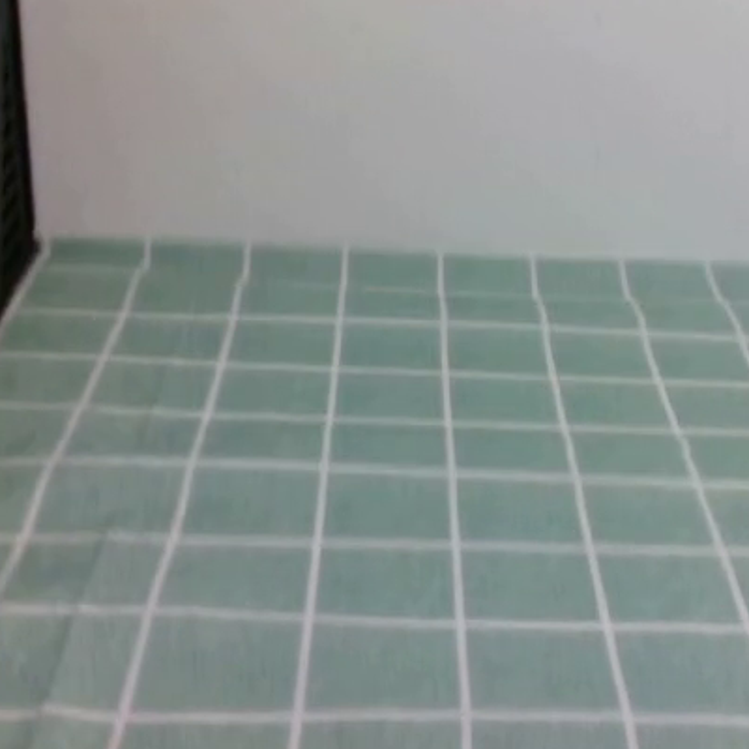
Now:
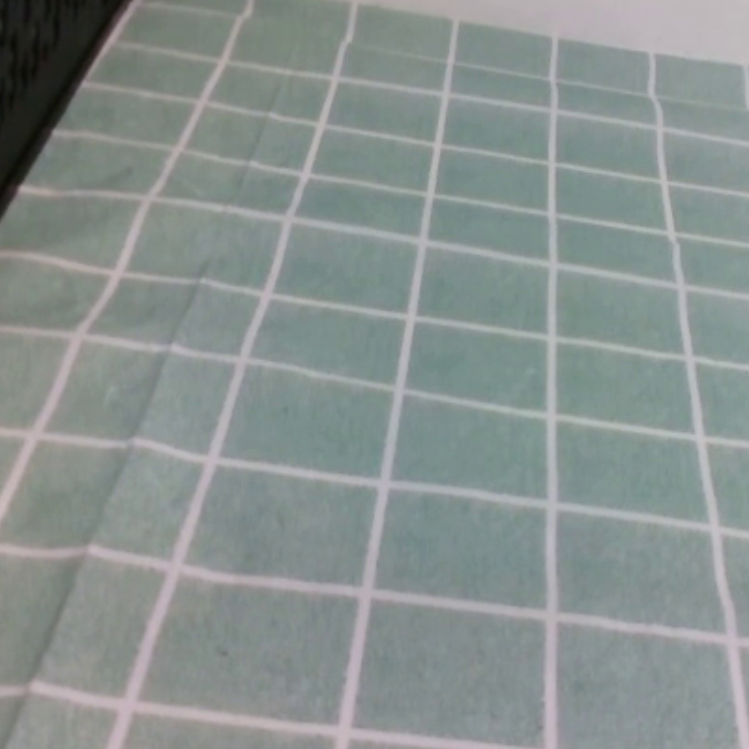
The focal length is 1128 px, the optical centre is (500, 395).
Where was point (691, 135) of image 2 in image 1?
[576, 331]
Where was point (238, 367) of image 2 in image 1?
[145, 618]
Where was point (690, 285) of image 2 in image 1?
[585, 476]
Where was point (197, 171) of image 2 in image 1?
[100, 425]
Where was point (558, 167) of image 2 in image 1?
[452, 377]
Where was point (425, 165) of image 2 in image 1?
[324, 390]
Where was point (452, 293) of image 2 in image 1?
[355, 513]
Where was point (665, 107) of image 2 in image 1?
[549, 307]
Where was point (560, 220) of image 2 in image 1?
[457, 428]
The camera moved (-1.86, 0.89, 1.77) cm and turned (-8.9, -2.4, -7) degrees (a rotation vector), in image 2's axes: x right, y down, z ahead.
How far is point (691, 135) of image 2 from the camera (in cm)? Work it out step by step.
In image 1: (576, 331)
Lens distortion: small
With the camera's turn undone = (576, 331) rotated by (8.9, 2.4, 7) degrees = (644, 165)
Parallax in x = 644 - 691 = -47 px
Pixels from centre = 644 - 500 = 144 px
Depth = (focal length * move right - pixels from centre * move ahead) / parallax = (1128 * (-1.86) - 144 * 1.77) / (-47) = (-2098.08 - 254.88) / (-47) = -2352.96 / (-47) = 50.1 cm
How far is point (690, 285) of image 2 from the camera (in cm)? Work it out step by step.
In image 1: (585, 476)
Lens distortion: small
With the camera's turn undone = (585, 476) rotated by (8.9, 2.4, 7) degrees = (633, 314)
Parallax in x = 633 - 690 = -57 px
Pixels from centre = 633 - 500 = 133 px
Depth = (focal length * move right - pixels from centre * move ahead) / parallax = (1128 * (-1.86) - 133 * 1.77) / (-57) = (-2098.08 - 235.41) / (-57) = -2333.49 / (-57) = 40.9 cm
